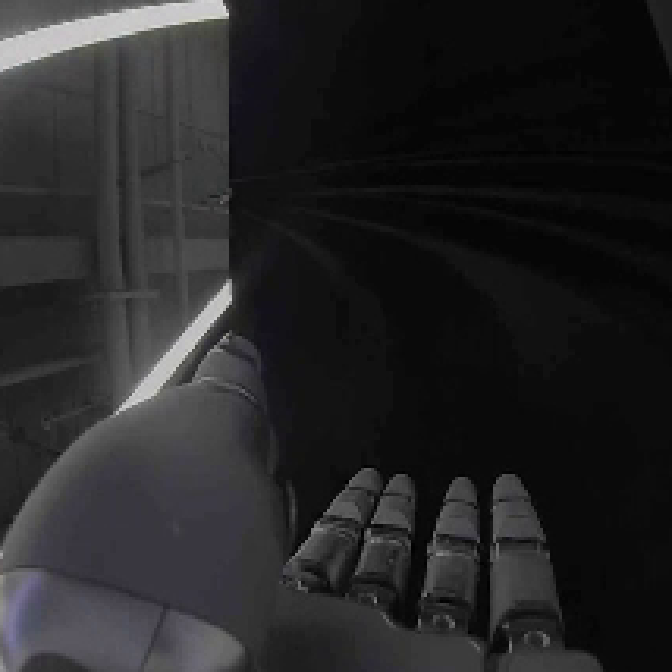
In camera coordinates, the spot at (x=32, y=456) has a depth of 216 cm.
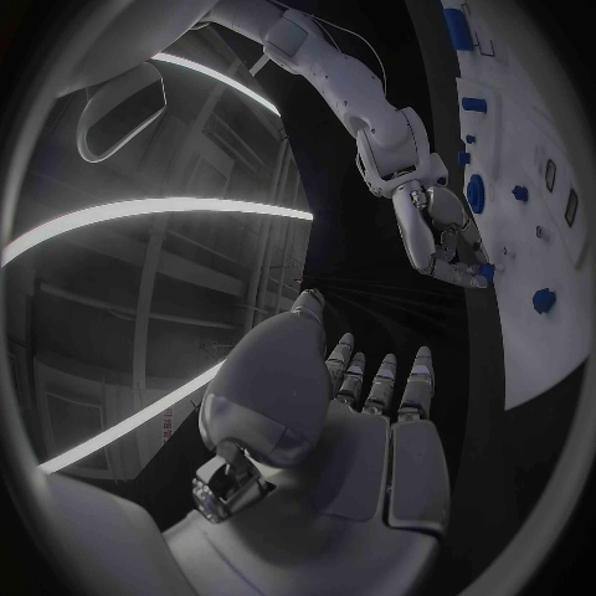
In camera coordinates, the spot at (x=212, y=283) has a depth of 210 cm.
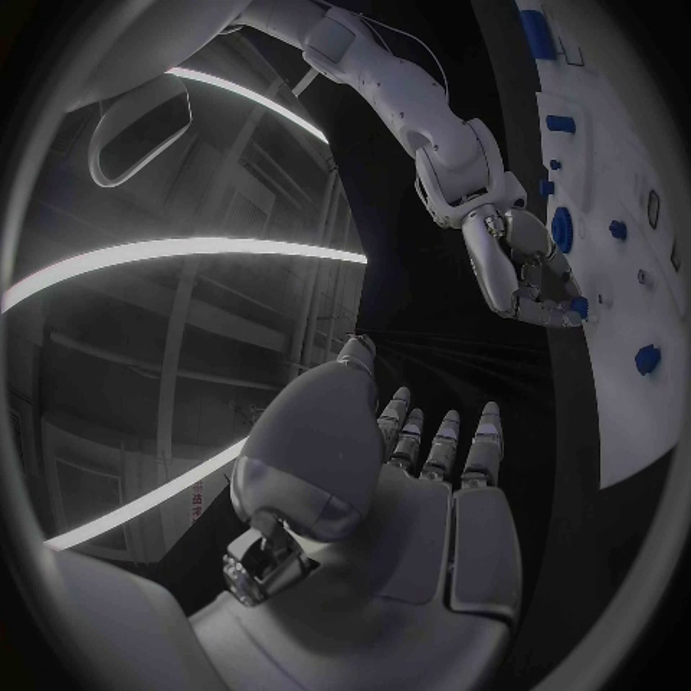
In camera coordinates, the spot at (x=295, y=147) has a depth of 241 cm.
